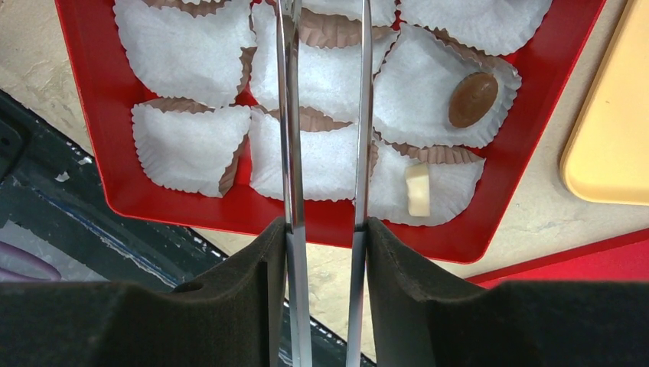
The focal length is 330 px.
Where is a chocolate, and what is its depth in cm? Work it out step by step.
Position in the image: (474, 95)
Edge pixels: (458, 85), (485, 113)
Apparent size = √((485 - 458)² + (113 - 85)²) = 39 px
True size ≈ 2.5 cm
Depth = focal length × true size / apparent size = 330 × 2.5 / 39 = 21.2 cm
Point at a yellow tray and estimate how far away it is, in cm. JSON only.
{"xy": [604, 160], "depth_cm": 23.9}
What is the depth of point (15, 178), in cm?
27.4
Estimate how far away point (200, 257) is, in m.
0.311
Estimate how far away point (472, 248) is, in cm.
22.0
